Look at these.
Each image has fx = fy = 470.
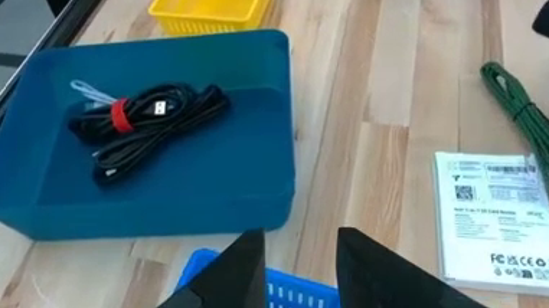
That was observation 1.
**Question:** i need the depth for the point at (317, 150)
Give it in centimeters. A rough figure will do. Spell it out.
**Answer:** Forty-four centimetres.

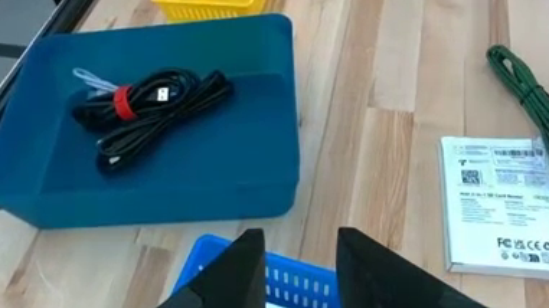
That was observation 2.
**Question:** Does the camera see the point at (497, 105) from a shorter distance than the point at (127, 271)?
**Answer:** Nope.

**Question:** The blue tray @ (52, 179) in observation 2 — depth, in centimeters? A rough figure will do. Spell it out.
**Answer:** Forty-four centimetres.

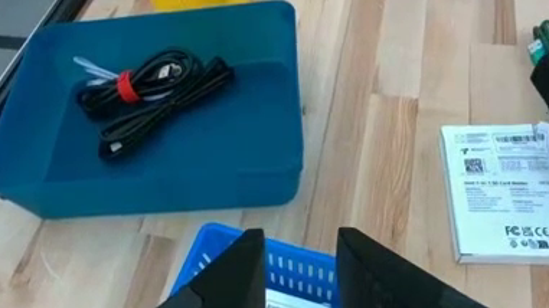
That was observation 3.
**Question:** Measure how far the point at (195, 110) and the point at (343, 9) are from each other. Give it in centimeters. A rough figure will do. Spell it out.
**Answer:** Twenty centimetres.

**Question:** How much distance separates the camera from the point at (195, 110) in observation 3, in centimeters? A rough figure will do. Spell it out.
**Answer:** Forty-six centimetres.

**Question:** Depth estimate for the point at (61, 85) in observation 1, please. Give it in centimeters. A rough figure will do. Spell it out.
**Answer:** Forty-eight centimetres.

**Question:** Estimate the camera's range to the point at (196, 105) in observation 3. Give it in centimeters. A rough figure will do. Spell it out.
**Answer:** Forty-six centimetres.

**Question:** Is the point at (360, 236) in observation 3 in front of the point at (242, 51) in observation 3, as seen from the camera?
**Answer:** Yep.

